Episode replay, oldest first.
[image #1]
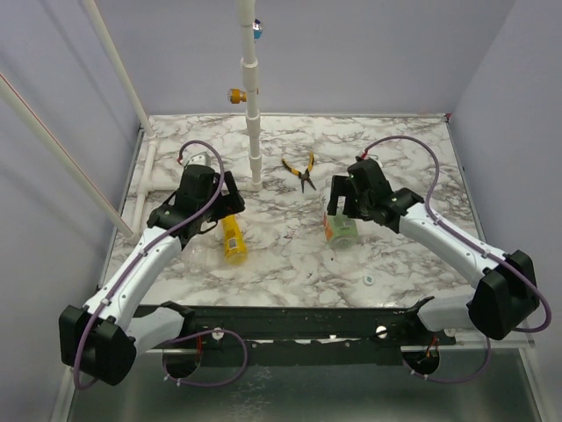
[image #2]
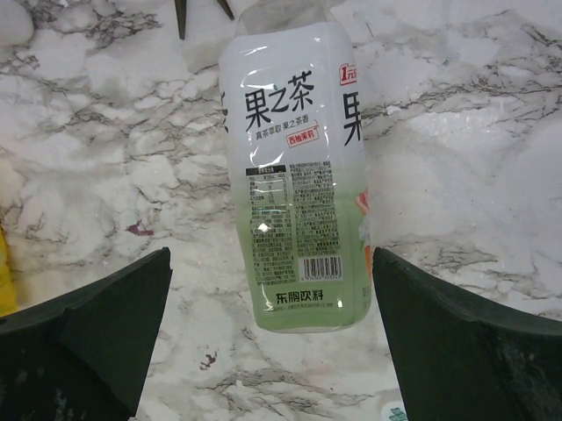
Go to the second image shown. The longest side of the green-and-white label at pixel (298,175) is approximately 16.7 cm.
